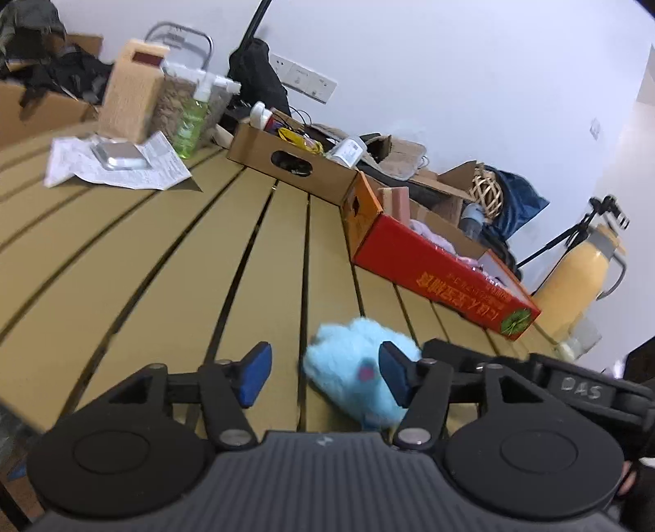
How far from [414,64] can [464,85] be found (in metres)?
0.22

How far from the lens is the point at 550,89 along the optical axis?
2.928ft

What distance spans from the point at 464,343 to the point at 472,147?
3.329 feet

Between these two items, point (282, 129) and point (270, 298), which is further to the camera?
point (282, 129)

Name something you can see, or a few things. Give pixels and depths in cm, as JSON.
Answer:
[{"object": "blue plush toy", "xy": [356, 373], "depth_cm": 17.5}, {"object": "slatted table", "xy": [164, 262], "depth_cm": 21.7}, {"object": "red box", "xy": [446, 282], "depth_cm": 37.5}]

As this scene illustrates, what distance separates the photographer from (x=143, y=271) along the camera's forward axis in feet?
0.63

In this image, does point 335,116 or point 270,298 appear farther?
point 335,116

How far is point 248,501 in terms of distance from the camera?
41mm

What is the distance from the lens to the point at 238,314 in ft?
0.69

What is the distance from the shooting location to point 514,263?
2.253ft

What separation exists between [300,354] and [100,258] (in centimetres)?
16.2

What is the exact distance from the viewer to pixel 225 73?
34.35 inches

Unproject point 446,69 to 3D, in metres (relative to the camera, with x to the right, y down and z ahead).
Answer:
(0.451, -0.764, 0.894)

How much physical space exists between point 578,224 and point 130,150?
57.69 inches

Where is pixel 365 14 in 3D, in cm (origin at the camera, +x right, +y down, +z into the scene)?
(13.8, -91.3, 78.7)

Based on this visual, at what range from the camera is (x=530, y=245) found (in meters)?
1.29

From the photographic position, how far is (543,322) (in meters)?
0.60

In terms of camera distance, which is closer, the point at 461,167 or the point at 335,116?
the point at 461,167
